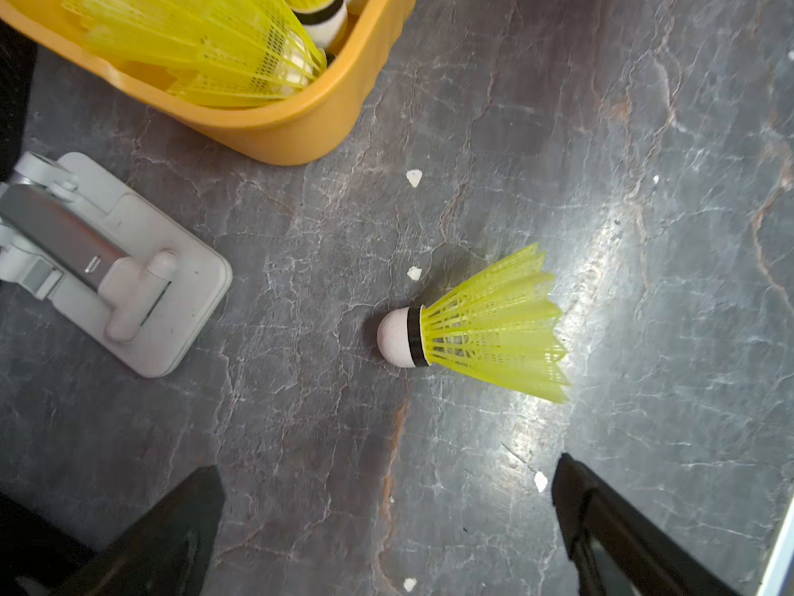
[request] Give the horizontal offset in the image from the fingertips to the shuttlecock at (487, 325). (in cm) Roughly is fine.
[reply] 4 cm right
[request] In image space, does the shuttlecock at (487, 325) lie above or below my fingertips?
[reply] above
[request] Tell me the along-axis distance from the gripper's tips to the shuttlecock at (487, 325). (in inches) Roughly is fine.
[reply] 2 in
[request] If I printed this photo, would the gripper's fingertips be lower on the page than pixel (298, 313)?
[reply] yes
